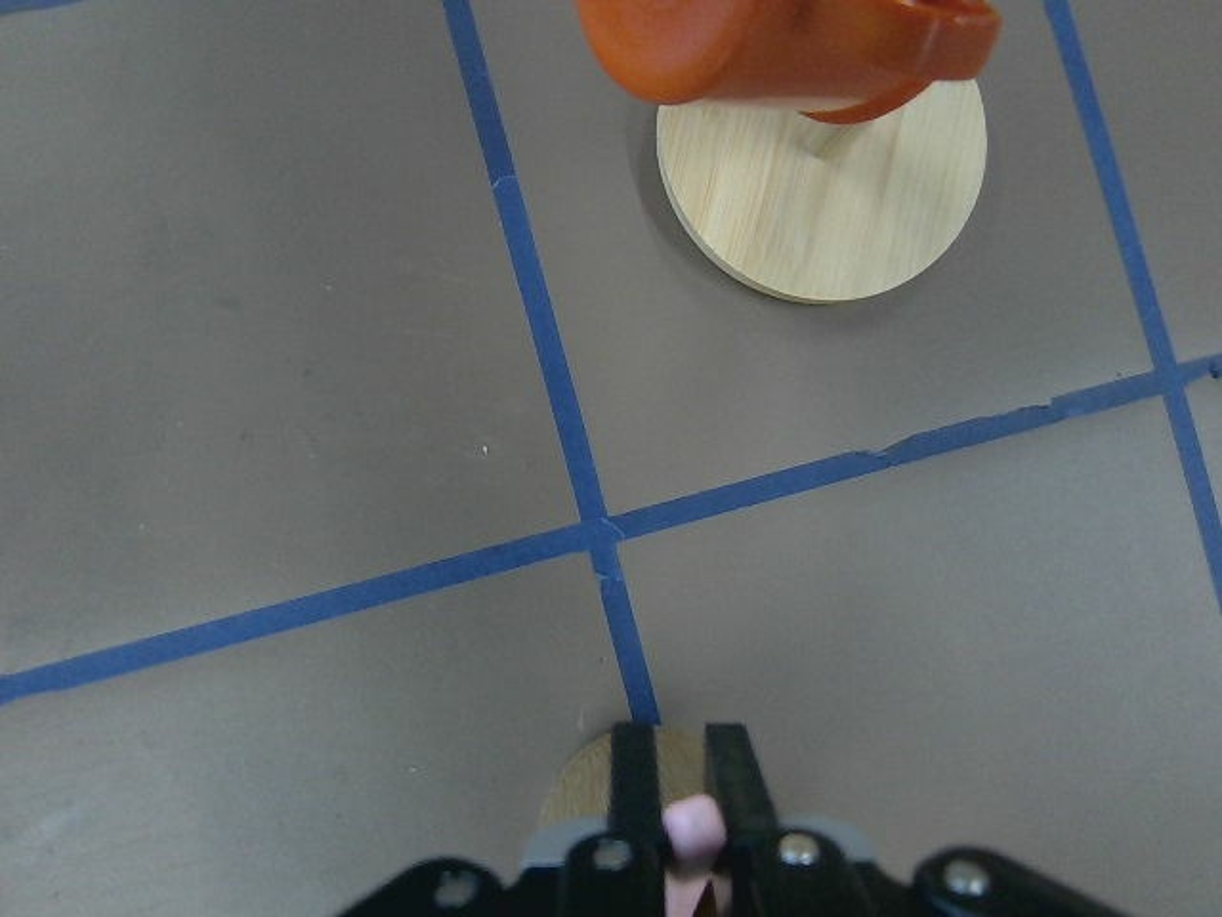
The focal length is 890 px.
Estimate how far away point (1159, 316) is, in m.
0.35
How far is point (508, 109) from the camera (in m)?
0.33
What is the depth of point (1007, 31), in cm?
35.3
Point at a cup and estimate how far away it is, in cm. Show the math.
Pixel: (842, 62)
Edges: (600, 62), (984, 62)
Span in the image = 984 - 600 = 384 px
Real span: about 8.2 cm
Depth = focal length * real span / span in the image = 890 * 8.2 / 384 = 19.0 cm
